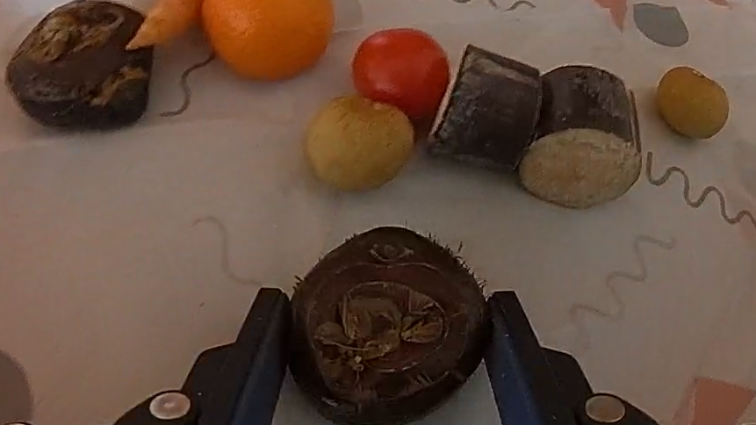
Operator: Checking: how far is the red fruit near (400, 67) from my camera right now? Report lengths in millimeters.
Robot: 151 mm or so.
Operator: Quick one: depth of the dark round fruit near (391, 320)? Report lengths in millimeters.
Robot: Looks like 105 mm.
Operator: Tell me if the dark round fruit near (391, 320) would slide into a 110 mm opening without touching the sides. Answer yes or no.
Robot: Yes
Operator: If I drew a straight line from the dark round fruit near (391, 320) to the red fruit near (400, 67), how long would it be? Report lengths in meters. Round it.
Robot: Just about 0.07 m.
